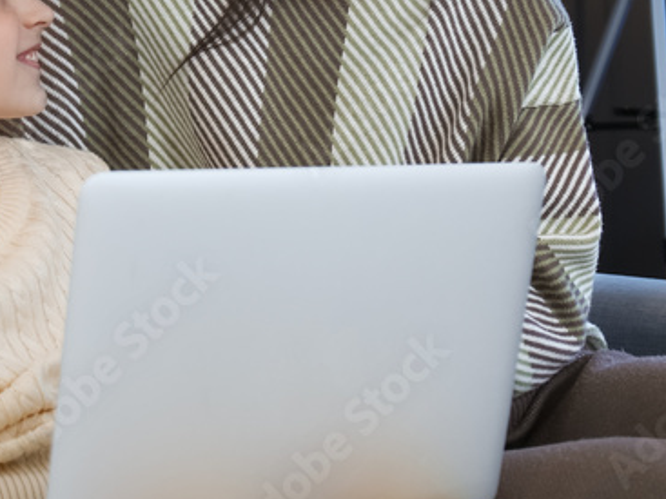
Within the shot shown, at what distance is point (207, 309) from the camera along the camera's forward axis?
0.85m

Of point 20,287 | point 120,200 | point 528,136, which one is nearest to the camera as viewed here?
point 120,200

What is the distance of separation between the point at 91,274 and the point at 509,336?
1.08ft

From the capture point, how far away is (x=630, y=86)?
4.15 m

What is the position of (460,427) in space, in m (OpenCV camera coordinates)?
(0.08, 0.11, 1.03)

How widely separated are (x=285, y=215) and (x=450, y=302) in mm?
151

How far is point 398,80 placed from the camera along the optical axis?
152cm

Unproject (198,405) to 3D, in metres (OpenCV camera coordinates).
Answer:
(-0.07, 0.09, 0.87)

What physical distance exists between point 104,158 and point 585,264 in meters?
0.47

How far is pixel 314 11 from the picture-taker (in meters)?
1.54

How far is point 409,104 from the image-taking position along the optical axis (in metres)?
1.51

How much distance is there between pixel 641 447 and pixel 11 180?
1.78 feet

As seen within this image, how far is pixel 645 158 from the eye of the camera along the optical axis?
412 cm

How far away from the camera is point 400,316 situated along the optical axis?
932 mm

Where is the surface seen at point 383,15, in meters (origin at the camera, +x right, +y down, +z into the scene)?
(0.05, -0.23, 1.53)

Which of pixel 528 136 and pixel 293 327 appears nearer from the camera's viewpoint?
pixel 293 327

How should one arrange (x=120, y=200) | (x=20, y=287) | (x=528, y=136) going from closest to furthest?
(x=120, y=200), (x=20, y=287), (x=528, y=136)

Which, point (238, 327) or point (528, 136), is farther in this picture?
point (528, 136)

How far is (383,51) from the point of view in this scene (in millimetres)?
1522

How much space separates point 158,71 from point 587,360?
1.61 ft

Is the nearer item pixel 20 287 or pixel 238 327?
pixel 238 327

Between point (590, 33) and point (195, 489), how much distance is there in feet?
11.5

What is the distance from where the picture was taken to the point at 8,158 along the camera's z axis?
51.5 inches
